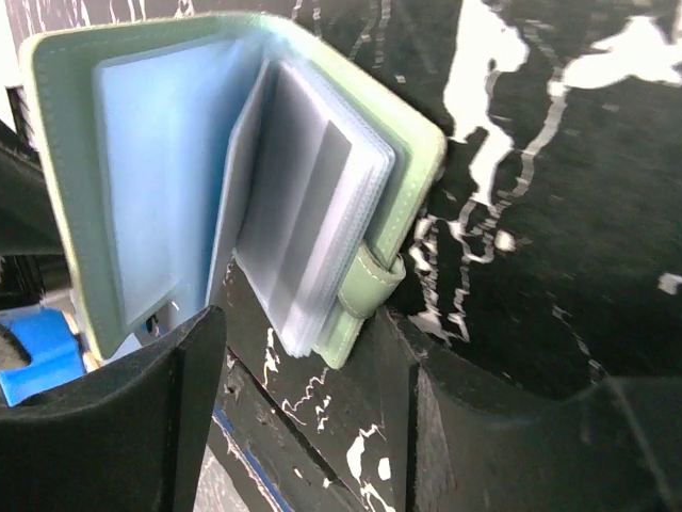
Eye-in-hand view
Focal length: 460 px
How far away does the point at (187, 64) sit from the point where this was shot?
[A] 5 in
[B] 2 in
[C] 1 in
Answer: [A] 5 in
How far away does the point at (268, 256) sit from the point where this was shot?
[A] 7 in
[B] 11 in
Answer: [A] 7 in
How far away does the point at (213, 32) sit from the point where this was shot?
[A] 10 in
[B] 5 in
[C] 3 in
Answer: [B] 5 in
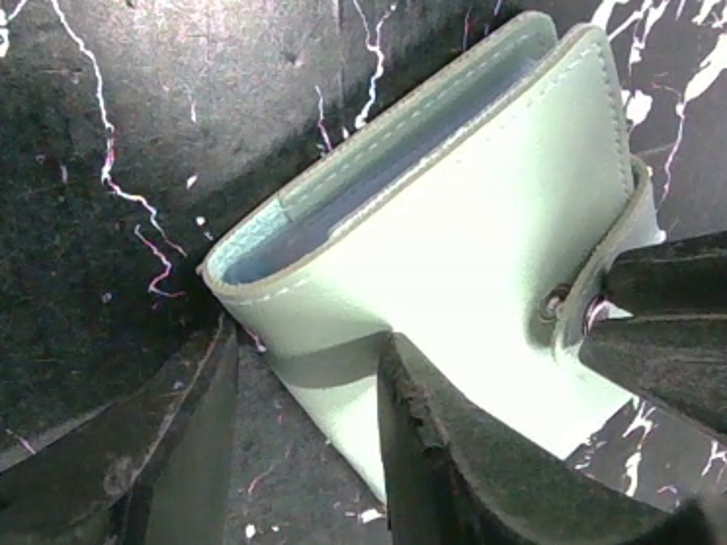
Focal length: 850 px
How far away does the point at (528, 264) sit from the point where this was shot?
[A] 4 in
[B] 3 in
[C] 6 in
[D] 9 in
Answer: [C] 6 in
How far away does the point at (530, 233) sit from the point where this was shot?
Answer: 6 in.
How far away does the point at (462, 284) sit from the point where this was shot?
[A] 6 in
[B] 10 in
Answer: [A] 6 in
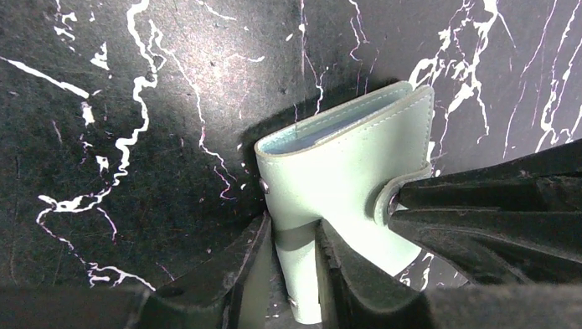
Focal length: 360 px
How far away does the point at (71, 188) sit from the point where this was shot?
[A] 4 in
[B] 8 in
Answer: [A] 4 in
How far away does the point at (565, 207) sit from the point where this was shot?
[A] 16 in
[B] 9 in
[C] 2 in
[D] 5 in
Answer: [D] 5 in
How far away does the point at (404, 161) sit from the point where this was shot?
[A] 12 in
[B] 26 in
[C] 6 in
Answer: [C] 6 in
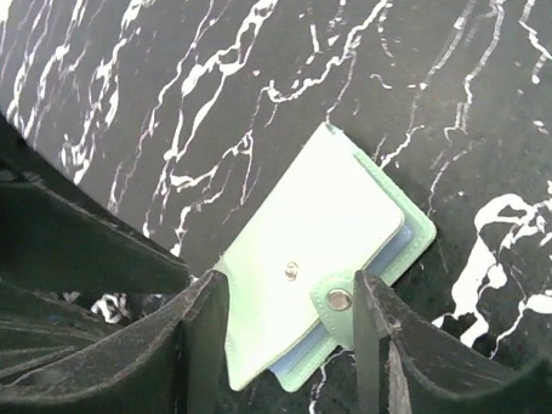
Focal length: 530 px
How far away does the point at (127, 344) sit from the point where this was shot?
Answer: 4 in.
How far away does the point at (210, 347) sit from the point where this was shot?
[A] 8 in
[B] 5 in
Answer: [B] 5 in
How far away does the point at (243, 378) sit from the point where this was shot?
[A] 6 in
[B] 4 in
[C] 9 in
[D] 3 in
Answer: [C] 9 in
